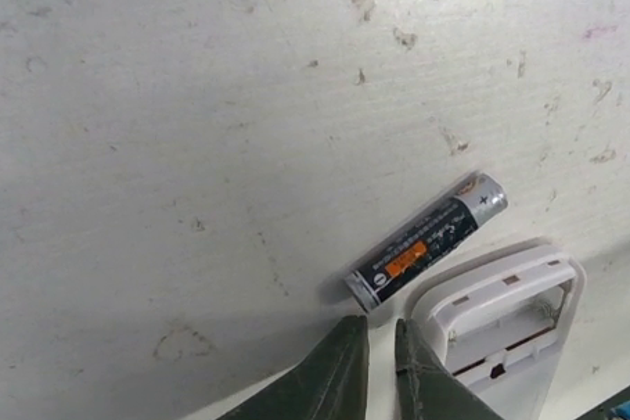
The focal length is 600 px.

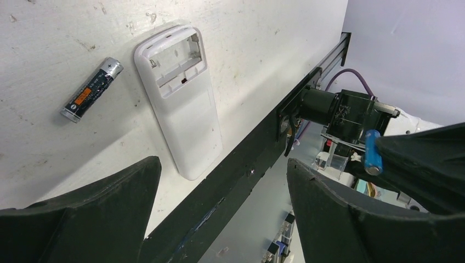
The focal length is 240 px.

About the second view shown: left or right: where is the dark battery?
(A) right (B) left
(B) left
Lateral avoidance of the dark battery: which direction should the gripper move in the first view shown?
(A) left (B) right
(A) left
